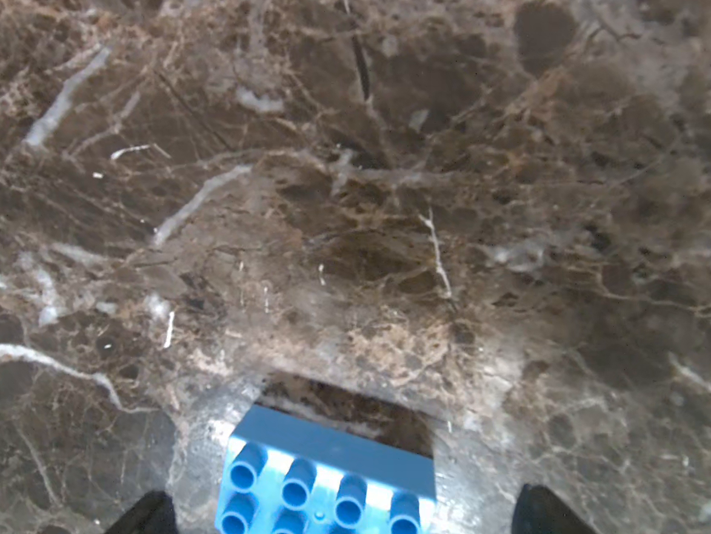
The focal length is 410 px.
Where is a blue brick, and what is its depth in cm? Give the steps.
Position in the image: (326, 496)
Opposite edges: (224, 469), (429, 533)
Apparent span = √((429 - 224)² + (533 - 469)²) = 215 px
Physical span ≈ 6.2 cm
Distance from the camera = focal length · physical span / apparent span = 410 · 6.2 / 215 = 11.8 cm
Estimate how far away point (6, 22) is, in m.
0.132
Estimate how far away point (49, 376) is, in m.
0.152
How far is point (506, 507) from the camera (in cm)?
13.4
